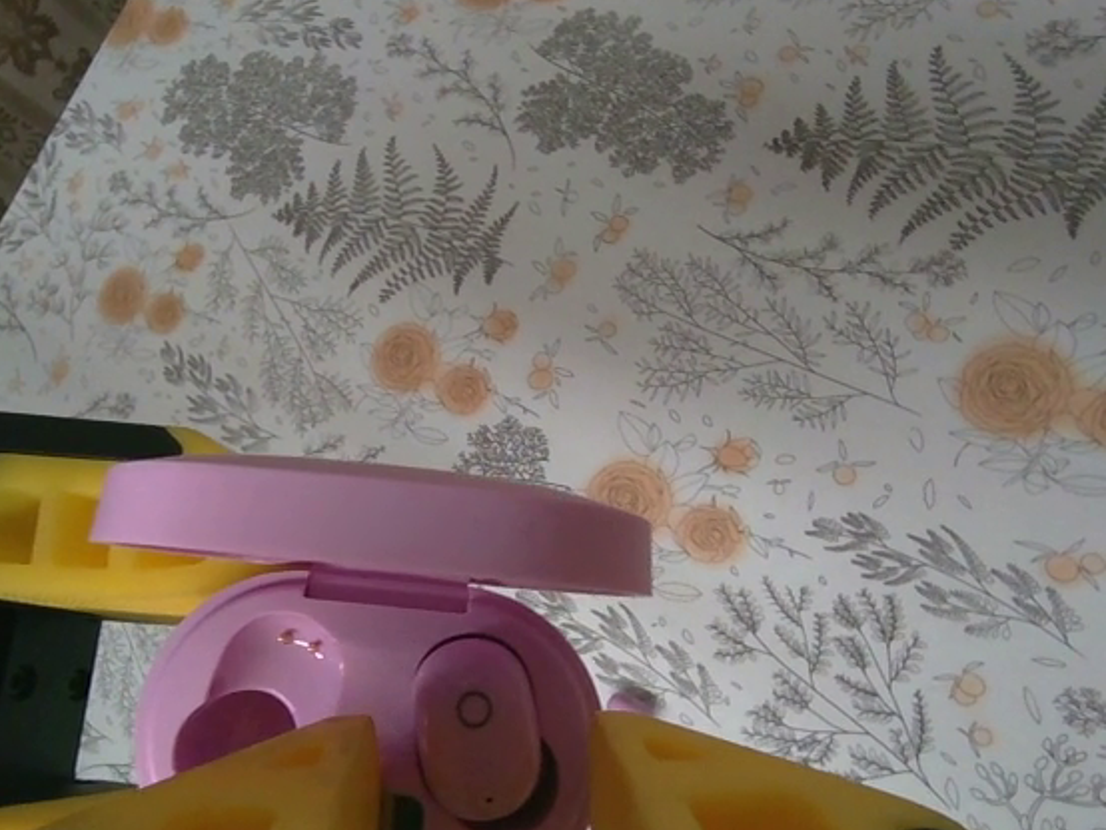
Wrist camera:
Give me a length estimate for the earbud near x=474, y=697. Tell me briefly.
around 2.1cm
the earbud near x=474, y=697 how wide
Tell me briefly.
Around 1.5cm across.
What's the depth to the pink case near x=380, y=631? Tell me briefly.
Approximately 9.9cm.
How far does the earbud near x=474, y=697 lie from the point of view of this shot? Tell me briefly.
Around 9.5cm.
